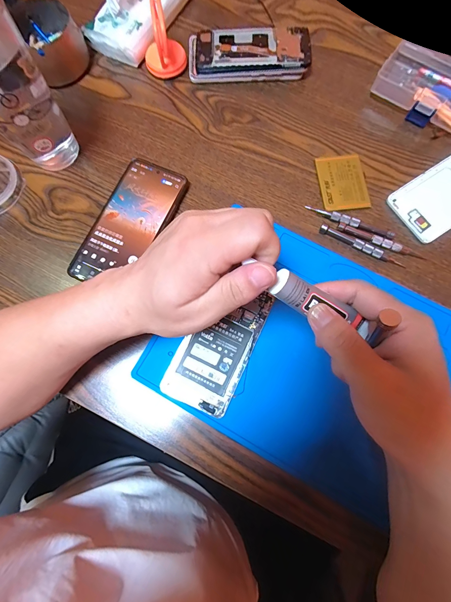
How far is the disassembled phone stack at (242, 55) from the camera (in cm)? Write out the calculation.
Opposite edges: (188, 56), (311, 52)
Physical size parallel to the image plane ~ 16.6 cm
Size in the image = sqrt((311 - 188)**2 + (56 - 52)**2) = 123 px
Focal length ~ 280 px
Distance from the camera = focal length * physical size / size in the image = 280 * 16.6 / 123 = 37.8 cm
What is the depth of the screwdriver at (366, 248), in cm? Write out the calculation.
Opposite edges: (319, 226), (404, 266)
Physical size parallel to the image plane ~ 10.7 cm
Size in the image = sqrt((404 - 319)**2 + (266 - 226)**2) = 94 px
Distance from the camera = focal length * physical size / size in the image = 280 * 10.7 / 94 = 31.9 cm
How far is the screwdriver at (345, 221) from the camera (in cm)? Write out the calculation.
Opposite edges: (305, 207), (394, 235)
Physical size parallel to the image plane ~ 10.9 cm
Size in the image = sqrt((394 - 305)**2 + (235 - 207)**2) = 93 px
Distance from the camera = focal length * physical size / size in the image = 280 * 10.9 / 93 = 32.8 cm
